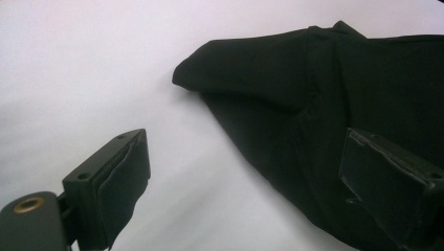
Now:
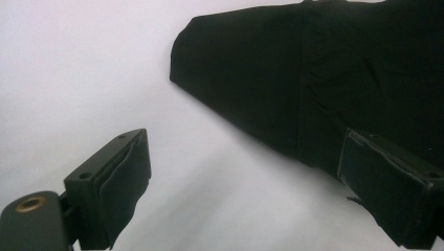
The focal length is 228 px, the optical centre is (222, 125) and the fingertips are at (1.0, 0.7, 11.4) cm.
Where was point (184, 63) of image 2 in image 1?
[190, 76]
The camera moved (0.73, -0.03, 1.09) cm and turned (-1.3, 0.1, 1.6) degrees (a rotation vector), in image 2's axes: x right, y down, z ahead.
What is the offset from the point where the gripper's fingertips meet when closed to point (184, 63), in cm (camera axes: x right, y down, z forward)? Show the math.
Match in image 1: (190, 76)
Lens distortion: small, but the point shifts too little to triangulate reliably
Depth ≈ 19.3 cm
Right of the camera = (x - centre x) * depth / focal length = (184 - 222) * 19.3 / 228 = -3.2 cm
Down from the camera = (y - centre y) * depth / focal length = (63 - 125) * 19.3 / 228 = -5.2 cm
Offset = (right, down, depth) - fingertips = (-3.2, -5.2, 19.3) - (1.0, 0.7, 11.4) = (-4.2, -5.9, 7.9) cm
Between the fingers? no
